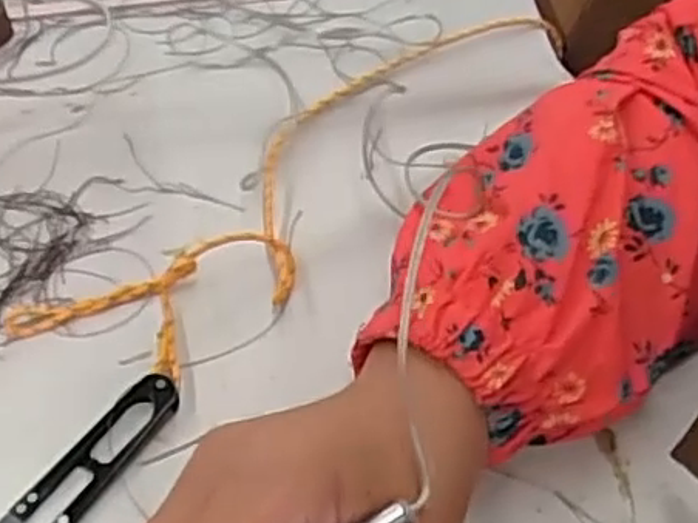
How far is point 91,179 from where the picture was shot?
420 mm

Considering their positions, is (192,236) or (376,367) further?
(192,236)

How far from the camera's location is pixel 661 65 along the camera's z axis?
0.35 metres

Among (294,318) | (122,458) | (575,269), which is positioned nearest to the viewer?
(575,269)

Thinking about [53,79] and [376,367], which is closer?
[376,367]

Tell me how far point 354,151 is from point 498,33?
0.344 ft

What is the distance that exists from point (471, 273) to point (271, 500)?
11.1 cm

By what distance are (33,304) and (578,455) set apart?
0.737 feet

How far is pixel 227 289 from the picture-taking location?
0.38m

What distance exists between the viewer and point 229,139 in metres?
0.44

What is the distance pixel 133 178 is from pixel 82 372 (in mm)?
102

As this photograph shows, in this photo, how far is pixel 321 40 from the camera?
462 millimetres

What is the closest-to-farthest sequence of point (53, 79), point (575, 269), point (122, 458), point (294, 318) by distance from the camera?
point (575, 269)
point (122, 458)
point (294, 318)
point (53, 79)

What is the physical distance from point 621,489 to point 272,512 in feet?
0.50

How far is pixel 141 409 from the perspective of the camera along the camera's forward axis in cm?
35.0

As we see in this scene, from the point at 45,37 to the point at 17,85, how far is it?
39mm

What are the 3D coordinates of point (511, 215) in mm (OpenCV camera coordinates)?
(56, -16, 315)

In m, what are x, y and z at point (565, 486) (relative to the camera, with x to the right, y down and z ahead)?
(0.077, 0.080, 0.329)

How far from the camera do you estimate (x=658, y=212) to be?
32.5 cm

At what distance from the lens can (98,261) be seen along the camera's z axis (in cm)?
39.9

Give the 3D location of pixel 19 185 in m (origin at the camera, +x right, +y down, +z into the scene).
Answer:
(-0.147, -0.034, 0.416)

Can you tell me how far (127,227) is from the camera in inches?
16.09
